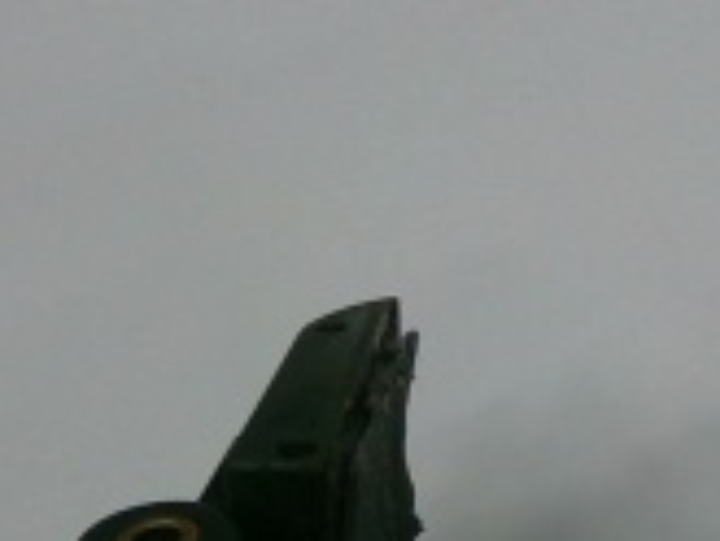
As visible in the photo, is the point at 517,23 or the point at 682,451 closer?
the point at 682,451

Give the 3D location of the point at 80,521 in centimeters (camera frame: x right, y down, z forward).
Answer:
(-4.8, 4.4, 17.2)

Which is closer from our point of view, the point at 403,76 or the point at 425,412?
the point at 425,412

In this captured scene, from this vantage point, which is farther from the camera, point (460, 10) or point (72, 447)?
point (460, 10)

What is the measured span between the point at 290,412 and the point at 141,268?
131mm

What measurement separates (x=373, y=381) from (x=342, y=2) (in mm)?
186

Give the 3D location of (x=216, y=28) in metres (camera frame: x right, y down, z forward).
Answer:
(-0.036, -0.063, 0.261)

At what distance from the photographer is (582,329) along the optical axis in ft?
0.581

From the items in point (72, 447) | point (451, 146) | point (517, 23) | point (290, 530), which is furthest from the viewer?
point (517, 23)

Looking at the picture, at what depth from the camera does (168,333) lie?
7.70 inches

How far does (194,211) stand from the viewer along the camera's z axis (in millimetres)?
217

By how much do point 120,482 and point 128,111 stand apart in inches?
4.08

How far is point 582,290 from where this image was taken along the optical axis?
18.3cm

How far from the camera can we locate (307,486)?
0.075m

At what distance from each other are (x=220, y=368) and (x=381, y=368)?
0.316ft

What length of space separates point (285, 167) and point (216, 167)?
0.016 metres

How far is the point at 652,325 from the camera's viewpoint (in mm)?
174

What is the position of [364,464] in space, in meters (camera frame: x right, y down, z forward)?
(0.001, 0.017, 0.082)

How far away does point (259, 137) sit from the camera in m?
0.230

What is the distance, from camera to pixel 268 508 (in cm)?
7.6

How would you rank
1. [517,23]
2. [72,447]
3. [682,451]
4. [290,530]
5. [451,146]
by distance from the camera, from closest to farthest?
[290,530] < [682,451] < [72,447] < [451,146] < [517,23]

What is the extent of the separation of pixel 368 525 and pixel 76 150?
0.574ft

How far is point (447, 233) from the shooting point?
200 mm
